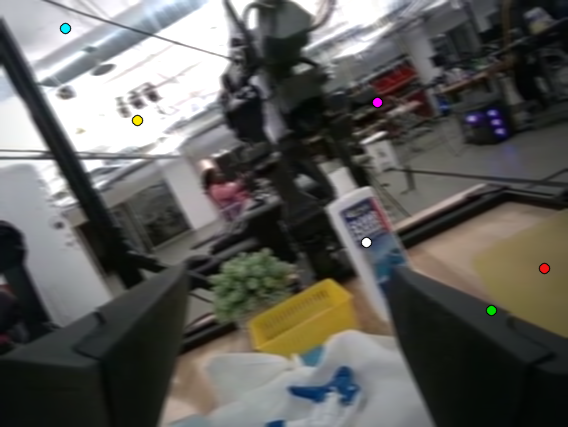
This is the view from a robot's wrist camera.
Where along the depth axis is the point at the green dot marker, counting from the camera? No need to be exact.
80 millimeters from the camera.
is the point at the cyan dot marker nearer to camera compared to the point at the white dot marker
No
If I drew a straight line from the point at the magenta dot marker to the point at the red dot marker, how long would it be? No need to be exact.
It's about 282 millimeters.
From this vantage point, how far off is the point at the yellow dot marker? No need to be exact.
About 4744 millimeters from the camera.
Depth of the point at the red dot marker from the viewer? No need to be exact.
I'd estimate 479 millimeters.
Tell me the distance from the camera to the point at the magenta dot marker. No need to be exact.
Looks like 493 millimeters.
